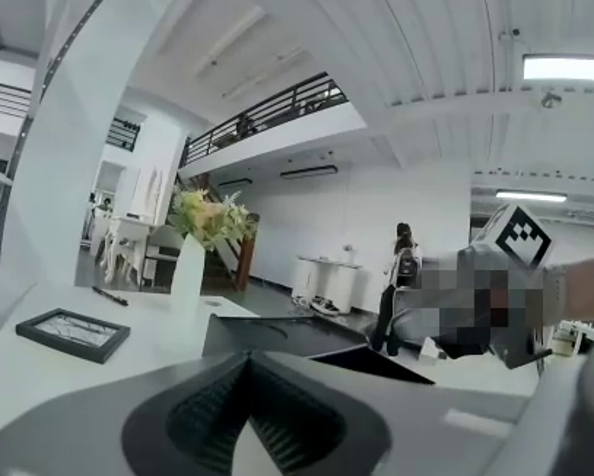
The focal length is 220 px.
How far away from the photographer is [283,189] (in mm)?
4620

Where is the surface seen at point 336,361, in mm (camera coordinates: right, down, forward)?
(64, 183, 307)

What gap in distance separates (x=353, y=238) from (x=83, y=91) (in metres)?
3.73

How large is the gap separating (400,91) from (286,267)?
3.36 m

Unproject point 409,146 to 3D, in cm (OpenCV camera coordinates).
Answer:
(174.0, -137.1, 317.8)

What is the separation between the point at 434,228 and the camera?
3.14 metres

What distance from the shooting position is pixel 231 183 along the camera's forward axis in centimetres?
504.2

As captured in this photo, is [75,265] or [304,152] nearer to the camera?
[75,265]

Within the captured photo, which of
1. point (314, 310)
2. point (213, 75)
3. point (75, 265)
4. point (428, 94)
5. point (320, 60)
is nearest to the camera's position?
point (75, 265)

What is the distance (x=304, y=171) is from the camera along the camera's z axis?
412.0 cm

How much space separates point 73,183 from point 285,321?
0.63 meters

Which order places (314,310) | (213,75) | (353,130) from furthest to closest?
(213,75) → (314,310) → (353,130)

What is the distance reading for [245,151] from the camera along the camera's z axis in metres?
3.82

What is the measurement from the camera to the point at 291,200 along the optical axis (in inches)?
176.36

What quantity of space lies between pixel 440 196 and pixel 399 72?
193.6 centimetres

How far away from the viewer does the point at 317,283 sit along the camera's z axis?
148.51 inches

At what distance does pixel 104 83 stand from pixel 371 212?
145.87 inches

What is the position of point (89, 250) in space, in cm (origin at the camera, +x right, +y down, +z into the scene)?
(-368.3, 20.0, 287.9)

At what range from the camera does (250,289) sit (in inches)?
145.67

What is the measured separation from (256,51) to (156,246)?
4.35 meters

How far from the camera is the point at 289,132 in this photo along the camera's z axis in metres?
3.27

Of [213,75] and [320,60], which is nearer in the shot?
[320,60]

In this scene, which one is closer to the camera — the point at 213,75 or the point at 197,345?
the point at 197,345
